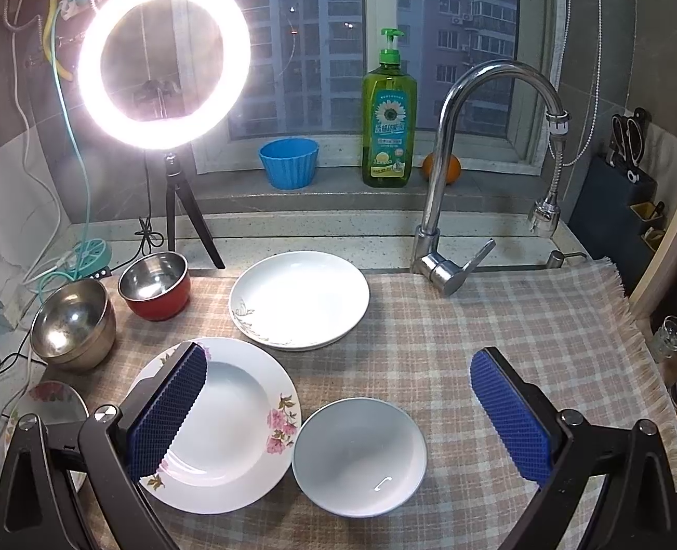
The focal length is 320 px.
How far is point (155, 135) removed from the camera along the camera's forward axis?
0.37m

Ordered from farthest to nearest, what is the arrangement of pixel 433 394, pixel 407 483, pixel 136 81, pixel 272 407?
pixel 136 81, pixel 433 394, pixel 272 407, pixel 407 483

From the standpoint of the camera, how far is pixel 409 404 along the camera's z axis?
32.0 centimetres

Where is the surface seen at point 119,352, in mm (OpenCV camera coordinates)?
(-301, 112, 358)

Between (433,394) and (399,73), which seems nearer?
(433,394)

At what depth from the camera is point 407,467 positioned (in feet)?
0.76

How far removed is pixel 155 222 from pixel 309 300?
404mm

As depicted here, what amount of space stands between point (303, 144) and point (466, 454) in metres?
0.57

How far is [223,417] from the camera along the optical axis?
303 millimetres

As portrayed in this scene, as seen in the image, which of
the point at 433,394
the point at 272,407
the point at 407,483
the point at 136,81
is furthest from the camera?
the point at 136,81

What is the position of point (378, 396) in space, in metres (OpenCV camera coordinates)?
(0.043, 0.132, 0.330)

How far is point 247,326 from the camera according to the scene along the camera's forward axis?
38.1 centimetres

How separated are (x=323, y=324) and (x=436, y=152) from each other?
0.26 metres

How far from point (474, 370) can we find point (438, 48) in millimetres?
649

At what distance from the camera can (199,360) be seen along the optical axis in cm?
10.3

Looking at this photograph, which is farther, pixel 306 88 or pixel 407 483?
pixel 306 88

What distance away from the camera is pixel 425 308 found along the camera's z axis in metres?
0.42

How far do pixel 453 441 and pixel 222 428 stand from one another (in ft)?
0.79

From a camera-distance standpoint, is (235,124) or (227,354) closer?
(227,354)

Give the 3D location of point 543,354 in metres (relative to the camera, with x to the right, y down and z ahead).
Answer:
(0.270, 0.109, 0.352)

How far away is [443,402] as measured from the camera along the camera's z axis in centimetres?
31.9

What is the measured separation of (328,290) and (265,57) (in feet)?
1.54

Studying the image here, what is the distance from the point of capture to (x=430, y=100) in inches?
23.23
